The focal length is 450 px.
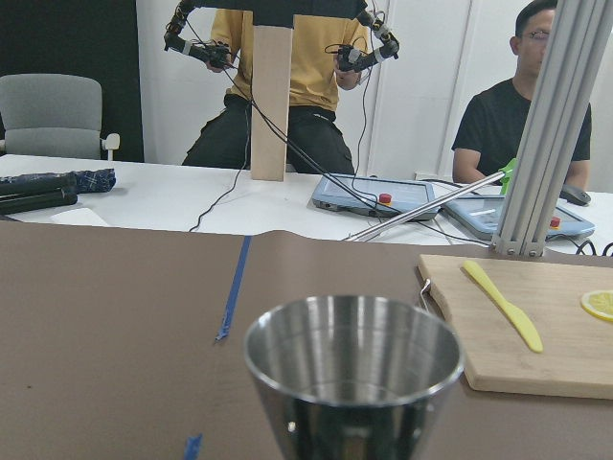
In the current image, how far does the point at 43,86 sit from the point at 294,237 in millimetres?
1941

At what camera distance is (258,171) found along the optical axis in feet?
4.051

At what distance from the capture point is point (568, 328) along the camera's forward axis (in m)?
0.463

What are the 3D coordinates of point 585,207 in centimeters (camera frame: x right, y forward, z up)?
(76.6, 122.1, 6.9)

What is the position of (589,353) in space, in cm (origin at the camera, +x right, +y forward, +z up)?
(27.2, 42.6, -11.6)

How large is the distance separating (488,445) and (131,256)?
452 mm

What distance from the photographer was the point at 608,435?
1.167 ft

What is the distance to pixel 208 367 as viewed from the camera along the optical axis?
1.302ft

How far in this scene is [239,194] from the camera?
112.8cm

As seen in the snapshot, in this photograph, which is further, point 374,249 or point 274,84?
point 274,84

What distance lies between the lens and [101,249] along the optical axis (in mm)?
583

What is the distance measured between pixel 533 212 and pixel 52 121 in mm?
2168

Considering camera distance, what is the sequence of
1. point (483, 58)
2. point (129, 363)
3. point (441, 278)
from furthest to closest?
point (483, 58) → point (441, 278) → point (129, 363)

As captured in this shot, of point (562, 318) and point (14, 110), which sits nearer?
point (562, 318)

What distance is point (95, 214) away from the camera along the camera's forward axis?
0.877m

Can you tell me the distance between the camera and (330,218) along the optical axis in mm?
1014

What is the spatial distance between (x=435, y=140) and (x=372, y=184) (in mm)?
1538

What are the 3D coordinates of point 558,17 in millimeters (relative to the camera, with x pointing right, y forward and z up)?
(303, 532, 258)

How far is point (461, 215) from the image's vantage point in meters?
1.023

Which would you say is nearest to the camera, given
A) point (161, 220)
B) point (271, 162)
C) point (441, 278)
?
point (441, 278)

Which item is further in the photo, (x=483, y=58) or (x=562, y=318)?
(x=483, y=58)

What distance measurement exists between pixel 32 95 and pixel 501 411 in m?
2.310

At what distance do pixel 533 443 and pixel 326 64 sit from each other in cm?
146.4
